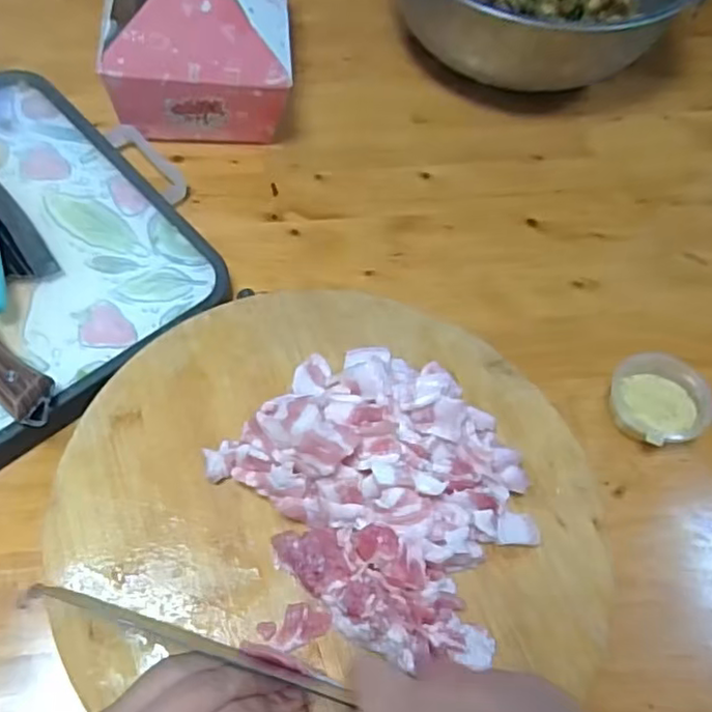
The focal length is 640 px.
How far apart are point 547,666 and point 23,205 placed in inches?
18.05

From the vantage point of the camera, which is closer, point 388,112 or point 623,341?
point 623,341

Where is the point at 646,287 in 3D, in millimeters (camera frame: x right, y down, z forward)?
(208, -44, 522)

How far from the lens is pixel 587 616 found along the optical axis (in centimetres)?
36.2

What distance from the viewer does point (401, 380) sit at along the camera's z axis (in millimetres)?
391

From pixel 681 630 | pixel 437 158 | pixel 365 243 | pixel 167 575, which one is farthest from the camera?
pixel 437 158

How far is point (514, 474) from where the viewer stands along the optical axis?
386 millimetres

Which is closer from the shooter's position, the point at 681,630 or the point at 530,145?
the point at 681,630

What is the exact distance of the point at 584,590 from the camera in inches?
14.54

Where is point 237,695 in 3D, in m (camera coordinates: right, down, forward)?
(-0.053, 0.153, 0.262)

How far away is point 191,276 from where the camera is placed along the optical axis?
0.450 meters

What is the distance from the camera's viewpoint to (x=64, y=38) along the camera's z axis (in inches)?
23.22

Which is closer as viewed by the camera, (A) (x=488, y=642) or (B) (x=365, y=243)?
(A) (x=488, y=642)

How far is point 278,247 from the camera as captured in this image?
0.496m

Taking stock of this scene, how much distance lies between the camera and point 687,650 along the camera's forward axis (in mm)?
386

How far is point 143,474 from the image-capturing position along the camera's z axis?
35.9cm

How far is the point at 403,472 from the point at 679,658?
205 millimetres

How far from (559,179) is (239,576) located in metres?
0.412

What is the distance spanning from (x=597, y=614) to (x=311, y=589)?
16.4 centimetres

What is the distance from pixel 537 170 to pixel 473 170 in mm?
52

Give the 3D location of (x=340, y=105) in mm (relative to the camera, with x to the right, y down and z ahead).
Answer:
(-19, -206, 588)

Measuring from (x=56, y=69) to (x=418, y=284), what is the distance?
0.367 metres

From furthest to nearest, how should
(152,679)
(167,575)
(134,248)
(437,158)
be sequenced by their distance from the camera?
(437,158)
(134,248)
(167,575)
(152,679)
